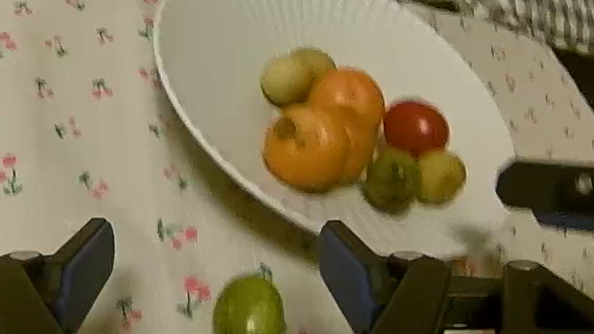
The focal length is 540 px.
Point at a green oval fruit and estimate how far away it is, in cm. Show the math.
Location: (250, 326)
Endpoints: (212, 318), (284, 318)
Size in pixels = 284 - 212 = 72 px
Physical size: about 2.6 cm
Depth = focal length * physical size / size in pixels = 540 * 2.6 / 72 = 19.5 cm
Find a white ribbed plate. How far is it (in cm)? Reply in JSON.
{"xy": [230, 15], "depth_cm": 29.7}
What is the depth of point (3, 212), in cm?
19.9
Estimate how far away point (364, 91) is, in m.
0.266
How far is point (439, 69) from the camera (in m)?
0.323
